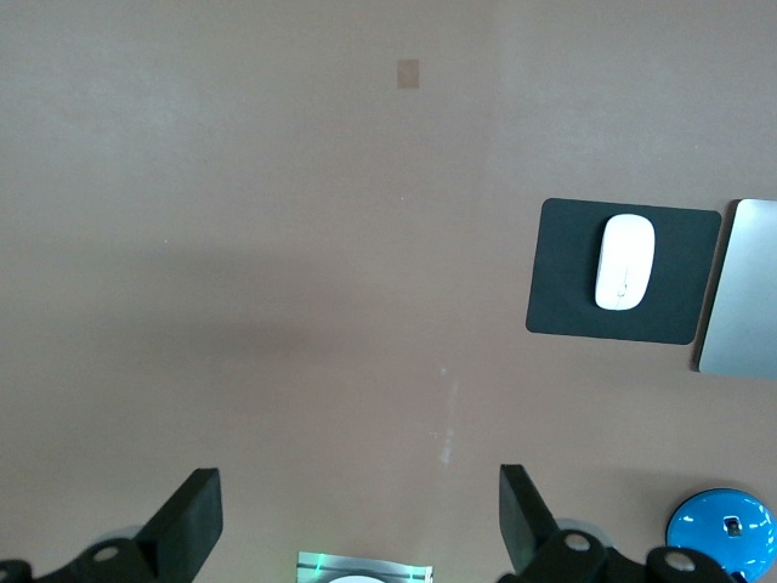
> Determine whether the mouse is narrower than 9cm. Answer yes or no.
Yes.
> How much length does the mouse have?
Approximately 11.0cm.
